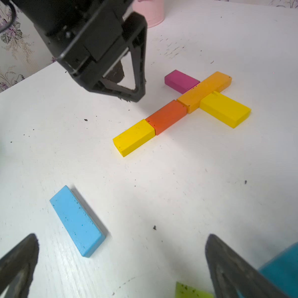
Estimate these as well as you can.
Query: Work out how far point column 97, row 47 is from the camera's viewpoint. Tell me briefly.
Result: About 12.8 cm.
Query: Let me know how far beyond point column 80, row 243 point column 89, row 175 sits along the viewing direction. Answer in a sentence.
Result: Point column 89, row 175 is farther by 6.2 cm.
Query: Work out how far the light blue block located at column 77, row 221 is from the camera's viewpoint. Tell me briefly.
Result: Approximately 18.8 cm.
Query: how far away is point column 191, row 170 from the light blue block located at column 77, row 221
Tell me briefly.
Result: Roughly 15.4 cm.
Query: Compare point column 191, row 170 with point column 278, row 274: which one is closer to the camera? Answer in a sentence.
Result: That would be point column 278, row 274.
